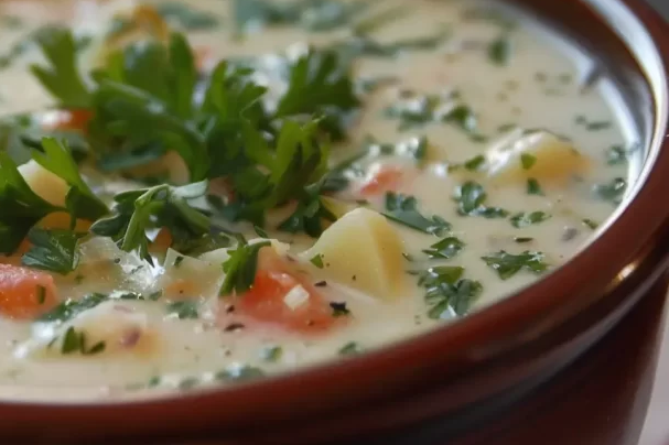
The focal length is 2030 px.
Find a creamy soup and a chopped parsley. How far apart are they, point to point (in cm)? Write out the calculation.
Creamy soup: at (118, 166), depth ~ 24.0 cm
Chopped parsley: at (157, 216), depth ~ 22.4 cm
Offset in the image plane ~ 0.7 cm
Depth offset = 24.0 - 22.4 = 1.6 cm
Straight-line distance = sqrt(offset in the image plane**2 + depth offset**2) = sqrt(0.7**2 + 1.6**2) = 1.7 cm
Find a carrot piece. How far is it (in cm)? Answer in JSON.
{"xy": [282, 311], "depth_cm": 21.0}
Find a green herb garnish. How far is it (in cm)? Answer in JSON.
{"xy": [516, 263], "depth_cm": 21.7}
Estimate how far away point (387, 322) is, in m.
0.21
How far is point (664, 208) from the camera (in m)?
0.20
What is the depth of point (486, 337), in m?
0.18
